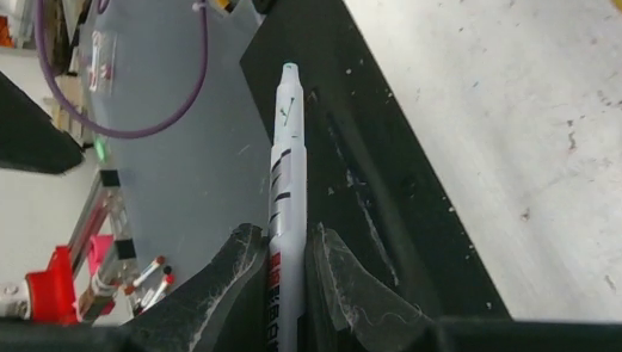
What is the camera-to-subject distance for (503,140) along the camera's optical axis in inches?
11.07

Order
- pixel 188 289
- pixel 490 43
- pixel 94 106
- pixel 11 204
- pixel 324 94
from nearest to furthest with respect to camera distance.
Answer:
pixel 188 289 → pixel 490 43 → pixel 324 94 → pixel 94 106 → pixel 11 204

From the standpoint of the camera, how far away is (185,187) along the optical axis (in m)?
0.604

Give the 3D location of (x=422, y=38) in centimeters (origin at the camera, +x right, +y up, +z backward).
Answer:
(6.9, 8.5, -32.3)

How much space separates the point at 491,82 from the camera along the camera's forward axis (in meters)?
0.286

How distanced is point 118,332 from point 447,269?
11.73 inches

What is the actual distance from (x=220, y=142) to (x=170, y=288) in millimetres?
216

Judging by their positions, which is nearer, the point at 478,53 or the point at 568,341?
the point at 568,341

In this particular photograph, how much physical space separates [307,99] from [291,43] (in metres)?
0.053

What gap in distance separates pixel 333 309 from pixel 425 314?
25.8 centimetres

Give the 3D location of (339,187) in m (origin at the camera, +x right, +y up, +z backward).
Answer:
(0.021, -0.009, -0.385)

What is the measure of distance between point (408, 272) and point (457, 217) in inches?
2.09

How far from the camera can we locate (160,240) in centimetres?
66.5

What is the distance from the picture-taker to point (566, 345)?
0.032 metres

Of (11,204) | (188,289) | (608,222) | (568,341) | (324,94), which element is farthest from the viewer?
(11,204)

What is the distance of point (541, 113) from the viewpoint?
26.4 cm

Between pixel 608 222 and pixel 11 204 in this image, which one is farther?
pixel 11 204

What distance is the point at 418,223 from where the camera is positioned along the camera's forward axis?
32.9 cm

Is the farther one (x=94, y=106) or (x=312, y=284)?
(x=94, y=106)

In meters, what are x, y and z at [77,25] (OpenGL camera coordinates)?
(-0.461, 0.296, -1.000)

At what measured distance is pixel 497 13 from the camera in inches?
11.10

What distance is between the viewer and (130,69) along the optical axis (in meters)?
0.753

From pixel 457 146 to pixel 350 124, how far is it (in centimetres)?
9.3
